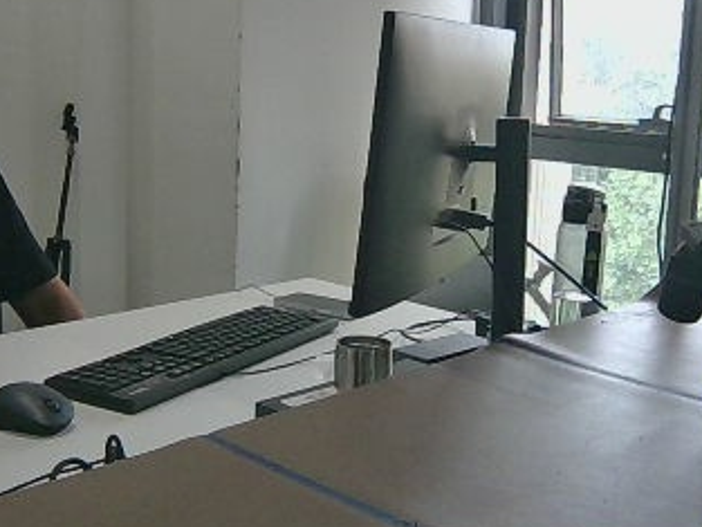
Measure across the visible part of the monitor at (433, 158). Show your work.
Real size ≈ 32.6 cm
Edges: (420, 301), (447, 22)
Apparent size = √((447 − 420)² + (301 − 22)²) = 280 px
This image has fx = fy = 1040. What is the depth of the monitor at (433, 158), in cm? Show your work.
Depth = focal length × real size / apparent size = 1040 × 32.6 / 280 = 121.1 cm
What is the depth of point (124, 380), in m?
1.224
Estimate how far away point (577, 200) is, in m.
1.411
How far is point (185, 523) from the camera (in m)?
0.677
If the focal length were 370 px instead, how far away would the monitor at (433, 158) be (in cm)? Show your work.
Depth = focal length × real size / apparent size = 370 × 32.6 / 280 = 43.1 cm
